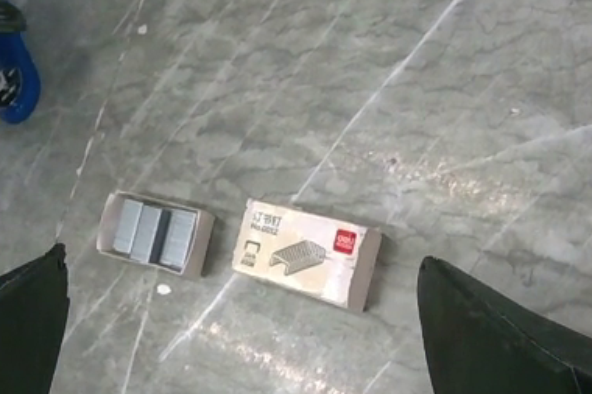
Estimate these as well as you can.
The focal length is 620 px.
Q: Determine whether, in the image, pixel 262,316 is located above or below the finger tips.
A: In the image, pixel 262,316 is below the finger tips.
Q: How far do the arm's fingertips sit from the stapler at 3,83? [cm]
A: The gap from the gripper tips to the stapler at 3,83 is around 27.8 cm.
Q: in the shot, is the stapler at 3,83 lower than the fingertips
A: No.
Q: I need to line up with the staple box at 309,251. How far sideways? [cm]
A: The left-right offset of the staple box at 309,251 with respect to the end effector is 2.3 cm to the right.
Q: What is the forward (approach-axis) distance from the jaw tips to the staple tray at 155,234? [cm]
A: In the pointing direction, the distance still to close between the jaws and the staple tray at 155,234 is 8.6 cm.
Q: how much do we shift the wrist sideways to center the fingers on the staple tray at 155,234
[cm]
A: Measured left/right from the fingertips, the staple tray at 155,234 sits 4.5 cm to the left.
